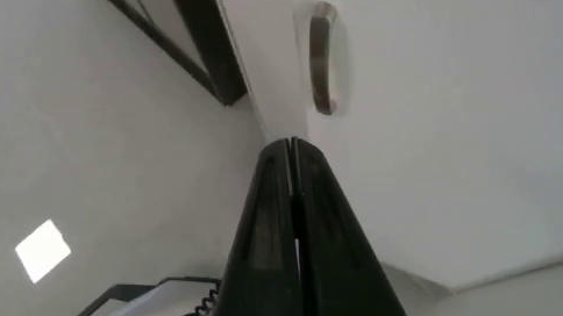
Q: Would you say the point at (272, 94) or the point at (541, 95) is farther from the camera?
A: point at (272, 94)
Q: Need depth of the point at (116, 45) from the camera. Report lengths in feet. Just the number.
A: 4.4
Q: So is the point at (113, 64) further from the camera than 6 ft, would you say? Return a boolean.
A: false
Q: From where this photo was taken, how far away is the point at (242, 110)? Report lengths in feet. Just the number.
A: 3.8
